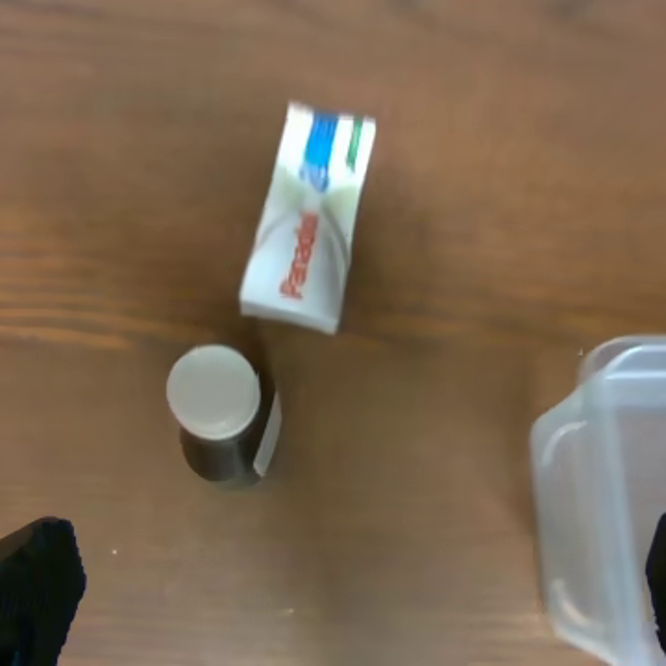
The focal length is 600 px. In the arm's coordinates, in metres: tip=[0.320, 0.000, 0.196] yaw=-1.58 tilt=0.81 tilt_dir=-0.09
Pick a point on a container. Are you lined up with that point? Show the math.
Container: pixel (665, 470)
Spot straight below the gripper: (311, 552)
Gap right in the picture ≈ 0.184 m
Gap up in the picture ≈ 0.042 m
Picture right, in the arm's axes = (cos(yaw), sin(yaw)) = (cos(-1.58), sin(-1.58)) = (-0.009, -1.000)
Picture up, in the arm's axes = (-sin(yaw), cos(yaw)) = (1.000, -0.009)
Move = gap right × picture right + gap up × picture up = 0.184 × (-0.009, -1.000) + 0.042 × (1.000, -0.009) = (0.040, -0.184) m
Target = tip + move = (0.320, 0.000) + (0.040, -0.184) = (0.360, -0.184) m
Distance to move = √(0.040² + (-0.184)²) = 0.188 m
Lined up (within 0.02 m)? 0.188 ≥ 0.02, so no
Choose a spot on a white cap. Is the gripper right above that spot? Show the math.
White cap: pixel (211, 387)
Spot straight below the gripper: (311, 552)
Gap right in the picture ≈ -0.037 m
Gap up in the picture ≈ 0.052 m
Picture right, in the arm's axes = (cos(yaw), sin(yaw)) = (cos(-1.58), sin(-1.58)) = (-0.009, -1.000)
Picture up, in the arm's axes = (-sin(yaw), cos(yaw)) = (1.000, -0.009)
Move = gap right × picture right + gap up × picture up = -0.037 × (-0.009, -1.000) + 0.052 × (1.000, -0.009) = (0.052, 0.037) m
Target = tip + move = (0.320, 0.000) + (0.052, 0.037) = (0.372, 0.037) m
Distance to move = √(0.052² + 0.037²) = 0.064 m
Lined up (within 0.02 m)? 0.064 ≥ 0.02, so no
